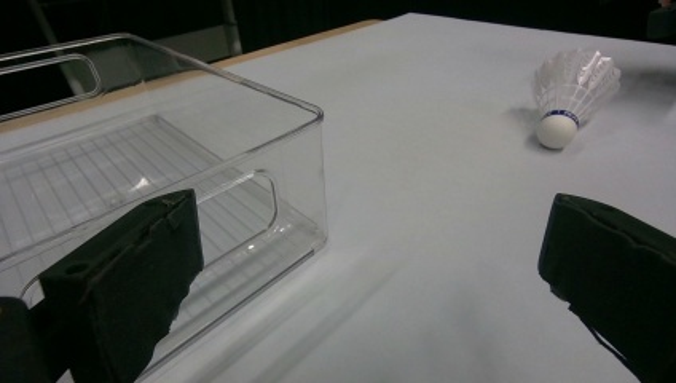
- Looking at the shuttlecock, how wide is it? (in centimetres)
- 7.8 cm
- Give the depth of the shuttlecock relative to the camera. (in centimetres)
- 26.8 cm
